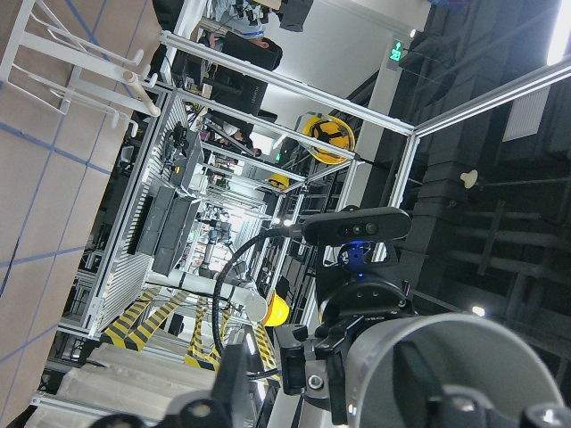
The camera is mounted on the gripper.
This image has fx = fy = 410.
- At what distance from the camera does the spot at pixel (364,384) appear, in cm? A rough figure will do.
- Looks like 17 centimetres.
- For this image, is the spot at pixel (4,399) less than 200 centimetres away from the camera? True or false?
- True.
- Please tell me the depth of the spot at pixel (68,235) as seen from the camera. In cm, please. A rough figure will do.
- Somewhere near 108 centimetres.
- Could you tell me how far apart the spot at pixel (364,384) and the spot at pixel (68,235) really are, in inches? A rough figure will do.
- Roughly 43 inches in a straight line.
